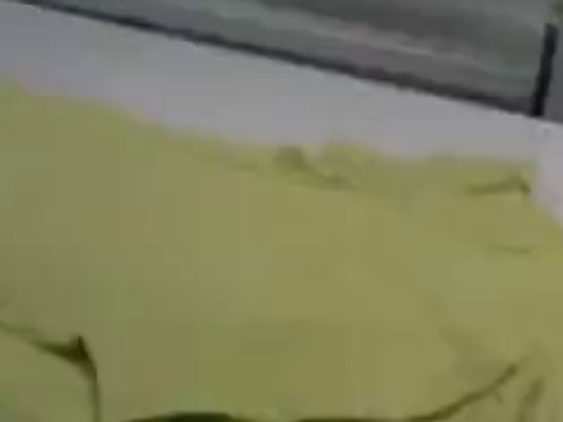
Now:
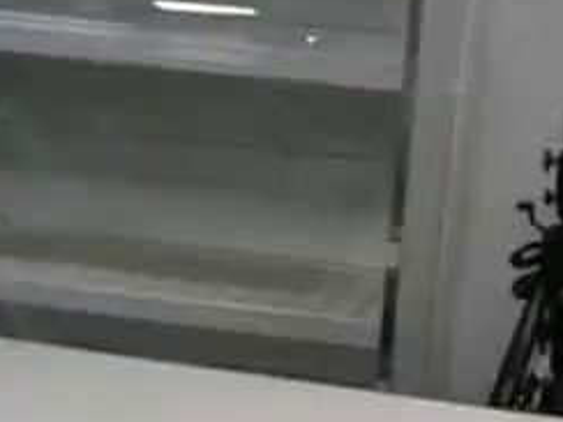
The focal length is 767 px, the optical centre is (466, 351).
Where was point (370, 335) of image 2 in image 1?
[524, 88]
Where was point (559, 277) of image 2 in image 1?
out of view
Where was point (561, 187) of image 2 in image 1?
out of view
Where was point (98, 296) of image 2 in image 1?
[271, 30]
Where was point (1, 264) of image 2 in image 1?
out of view
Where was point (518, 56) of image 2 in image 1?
out of view
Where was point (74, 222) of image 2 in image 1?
out of view
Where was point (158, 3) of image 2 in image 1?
out of view
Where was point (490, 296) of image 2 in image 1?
out of view
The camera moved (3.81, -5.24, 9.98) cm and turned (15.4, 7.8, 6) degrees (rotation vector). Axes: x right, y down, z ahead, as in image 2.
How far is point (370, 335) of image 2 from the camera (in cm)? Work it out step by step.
Match in image 1: (524, 88)
Lens distortion: small
Corrected for the turn = (524, 88) rotated by (-15.4, -7.8, -6) degrees = (403, 305)
Disparity in x = 403 − 370 = 33 px
Pixels from centre = 403 − 466 = -63 px
Depth = (focal length × move right − pixels from centre × move ahead) / disparity = (767 × 3.81 − (-63) × 9.98) / 33 = (2922.27 − (-628.74)) / 33 = 3551.01 / 33 = 107.6 cm
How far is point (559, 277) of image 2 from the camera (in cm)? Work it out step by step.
Match in image 1: out of view, so can't triangulate
Depth ≈ 111.0 cm
